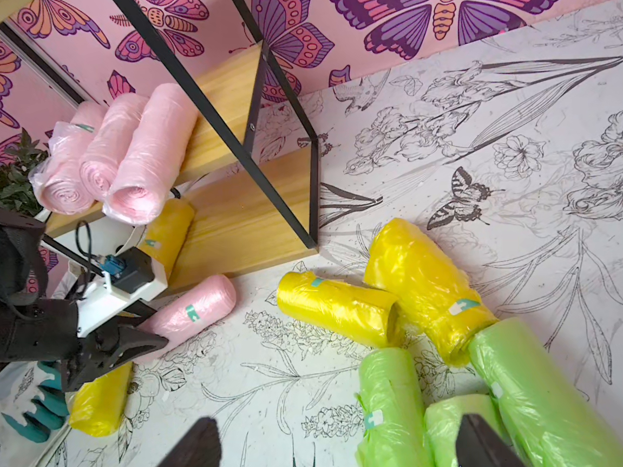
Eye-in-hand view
If the screen darkens row by row starting at the top, which of the yellow roll seen at (412,268) or the pale pink roll seen at (149,169) goes dark first?

the pale pink roll

If x runs from the photo's left edge rightward, is the yellow roll seen at (412,268)'s x minus the pale pink roll seen at (149,169)'s x positive?

yes

Horizontally in the camera view, the space between the pale pink roll seen at (149,169) and the yellow roll seen at (412,268) lies on which side of the pale pink roll seen at (149,169), right or left?

right

